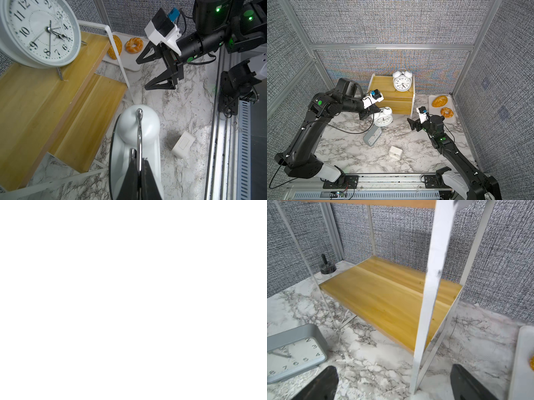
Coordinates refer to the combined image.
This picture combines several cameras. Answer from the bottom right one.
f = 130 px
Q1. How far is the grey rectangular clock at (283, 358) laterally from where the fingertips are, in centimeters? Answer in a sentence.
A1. Relative to the jaws, the side-to-side position of the grey rectangular clock at (283, 358) is 26.0 cm to the left.

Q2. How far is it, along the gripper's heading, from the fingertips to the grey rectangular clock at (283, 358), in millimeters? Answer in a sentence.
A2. For the fingertips to be even with the grey rectangular clock at (283, 358), the arm must advance 145 mm.

